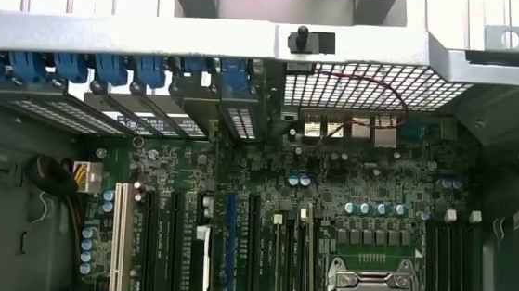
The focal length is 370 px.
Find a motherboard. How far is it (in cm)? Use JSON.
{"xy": [218, 237], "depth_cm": 23.6}
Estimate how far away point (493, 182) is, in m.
0.287
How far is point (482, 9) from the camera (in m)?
0.338
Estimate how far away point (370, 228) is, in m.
0.297
